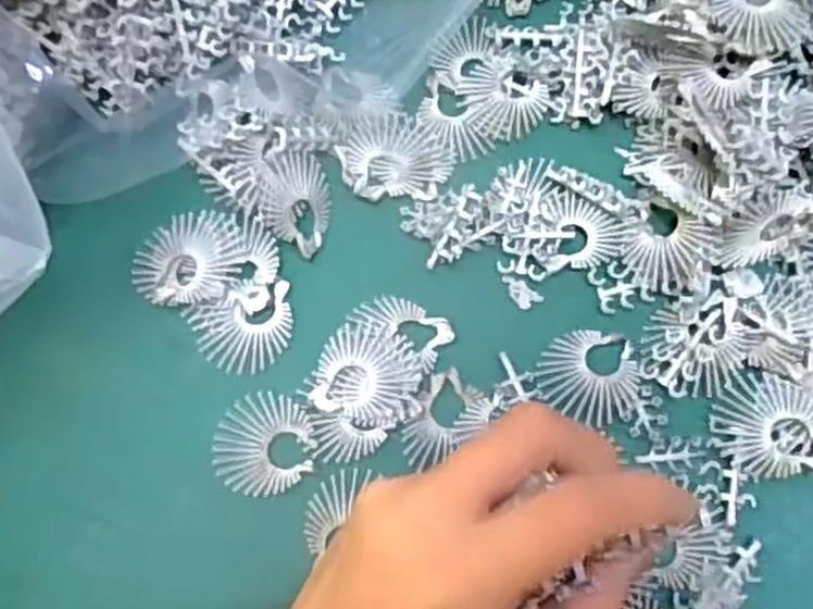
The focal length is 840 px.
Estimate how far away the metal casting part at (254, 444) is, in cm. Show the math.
Edge pixels: (263, 391), (263, 497)
Real span ~ 4.2 cm
Span in the image = 497 - 391 = 106 px
Distance = focal length * real span / span in the image = 840 * 4.2 / 106 = 33.3 cm
